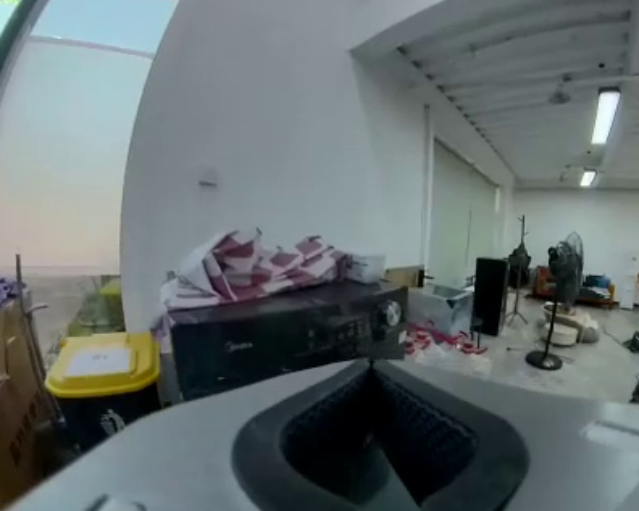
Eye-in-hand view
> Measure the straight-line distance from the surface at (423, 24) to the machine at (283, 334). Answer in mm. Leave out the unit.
1863
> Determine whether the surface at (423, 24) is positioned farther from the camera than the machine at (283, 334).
Yep.
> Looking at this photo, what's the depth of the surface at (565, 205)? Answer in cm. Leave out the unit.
332.7
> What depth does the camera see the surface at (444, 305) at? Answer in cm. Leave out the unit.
170.4
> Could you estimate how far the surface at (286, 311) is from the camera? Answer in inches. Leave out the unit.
18.4
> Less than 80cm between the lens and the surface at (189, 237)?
Nope.
